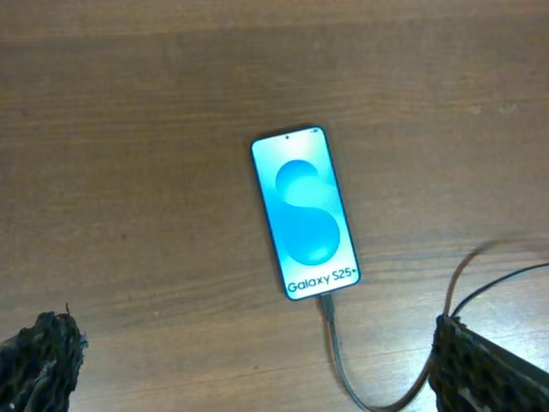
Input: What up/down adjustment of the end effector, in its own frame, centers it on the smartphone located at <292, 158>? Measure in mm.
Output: down: 44
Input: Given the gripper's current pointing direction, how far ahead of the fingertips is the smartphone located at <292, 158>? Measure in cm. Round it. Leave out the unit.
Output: 27
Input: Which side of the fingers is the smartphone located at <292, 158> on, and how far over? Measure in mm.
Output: right: 28
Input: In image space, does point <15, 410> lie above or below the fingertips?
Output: below
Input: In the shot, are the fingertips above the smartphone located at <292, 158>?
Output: no
